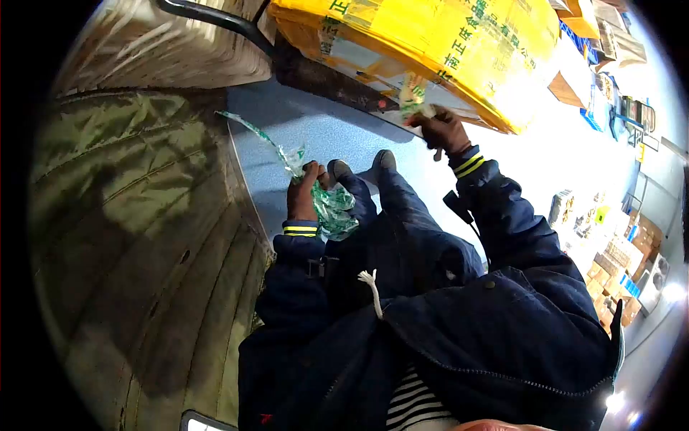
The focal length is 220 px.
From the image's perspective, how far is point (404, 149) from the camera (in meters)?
1.185

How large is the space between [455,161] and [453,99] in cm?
14.5

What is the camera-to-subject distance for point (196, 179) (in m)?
0.719

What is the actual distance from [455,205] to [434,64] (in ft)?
0.839

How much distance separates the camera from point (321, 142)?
3.580 ft

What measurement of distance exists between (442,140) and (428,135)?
2.7 centimetres

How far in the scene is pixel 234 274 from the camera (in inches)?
31.65

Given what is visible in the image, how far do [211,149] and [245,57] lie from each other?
1.775 feet

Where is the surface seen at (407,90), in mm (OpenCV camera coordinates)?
(83, -224, 343)

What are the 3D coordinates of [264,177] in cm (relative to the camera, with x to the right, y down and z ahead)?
(-52.9, -20.7, 112.6)

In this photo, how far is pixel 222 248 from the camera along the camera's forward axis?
797 mm

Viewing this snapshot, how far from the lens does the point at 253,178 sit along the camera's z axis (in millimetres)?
1110

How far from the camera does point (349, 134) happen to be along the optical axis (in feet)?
3.610

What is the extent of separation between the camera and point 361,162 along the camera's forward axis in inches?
46.77

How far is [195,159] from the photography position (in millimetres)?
688

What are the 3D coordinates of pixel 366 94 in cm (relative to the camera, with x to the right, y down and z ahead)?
(2.4, -51.6, 84.2)

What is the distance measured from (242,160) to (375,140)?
2.396 feet
